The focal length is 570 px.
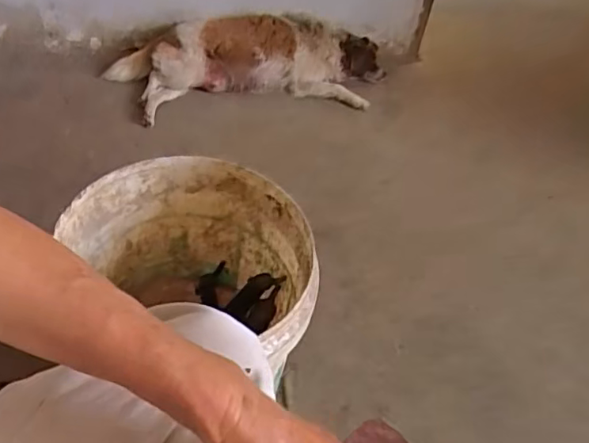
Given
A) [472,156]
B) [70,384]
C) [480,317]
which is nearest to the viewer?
[70,384]

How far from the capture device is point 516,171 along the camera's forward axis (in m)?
1.239

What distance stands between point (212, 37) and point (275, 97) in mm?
203

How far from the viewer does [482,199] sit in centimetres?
117.9

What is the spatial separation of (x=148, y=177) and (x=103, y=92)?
668 mm

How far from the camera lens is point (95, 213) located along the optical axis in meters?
0.664

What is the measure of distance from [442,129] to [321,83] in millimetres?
297

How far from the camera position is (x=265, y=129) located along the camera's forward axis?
1.226 meters

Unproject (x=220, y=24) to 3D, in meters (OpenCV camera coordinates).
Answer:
(-0.174, -0.453, 1.290)

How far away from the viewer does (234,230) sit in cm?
77.4

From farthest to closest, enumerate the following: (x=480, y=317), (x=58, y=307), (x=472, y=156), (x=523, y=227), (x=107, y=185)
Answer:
(x=472, y=156), (x=523, y=227), (x=480, y=317), (x=107, y=185), (x=58, y=307)

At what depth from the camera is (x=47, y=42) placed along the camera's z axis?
131.3 cm

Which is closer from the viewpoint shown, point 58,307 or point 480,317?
point 58,307

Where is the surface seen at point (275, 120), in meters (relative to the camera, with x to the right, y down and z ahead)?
(-0.046, -0.224, 1.257)

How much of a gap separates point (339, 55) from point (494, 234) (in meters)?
0.575

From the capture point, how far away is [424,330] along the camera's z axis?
97.6cm

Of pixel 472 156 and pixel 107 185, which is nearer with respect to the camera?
pixel 107 185

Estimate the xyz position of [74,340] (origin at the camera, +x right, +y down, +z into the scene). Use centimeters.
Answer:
(-12.0, 6.4, 29.6)

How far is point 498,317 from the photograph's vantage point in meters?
1.006

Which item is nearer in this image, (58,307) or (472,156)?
(58,307)

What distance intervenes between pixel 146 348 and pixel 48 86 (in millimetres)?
1144

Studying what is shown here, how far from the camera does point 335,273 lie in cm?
101.2

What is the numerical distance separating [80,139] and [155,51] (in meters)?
0.271
